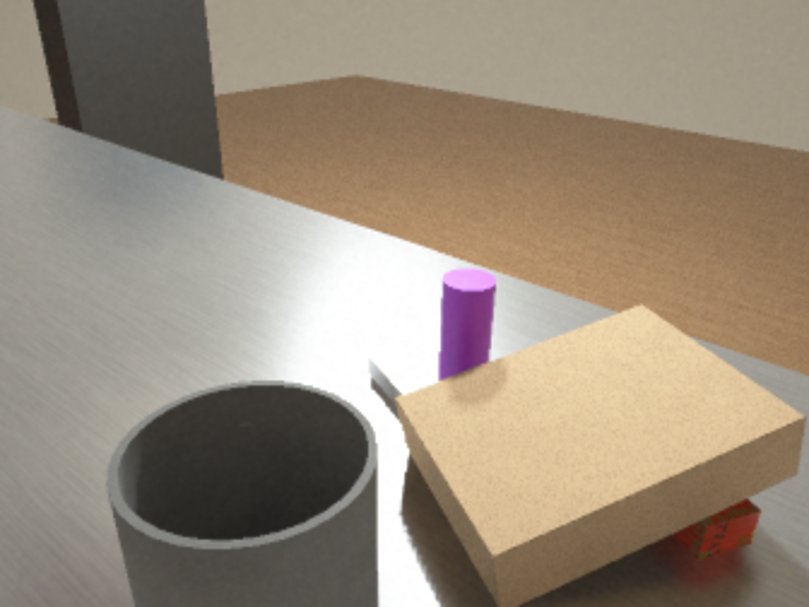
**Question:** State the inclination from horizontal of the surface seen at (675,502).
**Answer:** 90°

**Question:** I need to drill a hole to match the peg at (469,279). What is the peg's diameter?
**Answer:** 3.1 cm

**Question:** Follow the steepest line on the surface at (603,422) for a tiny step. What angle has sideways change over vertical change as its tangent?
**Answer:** 78°

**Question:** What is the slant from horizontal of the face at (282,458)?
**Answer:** 90°

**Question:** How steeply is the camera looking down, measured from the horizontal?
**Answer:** 26°

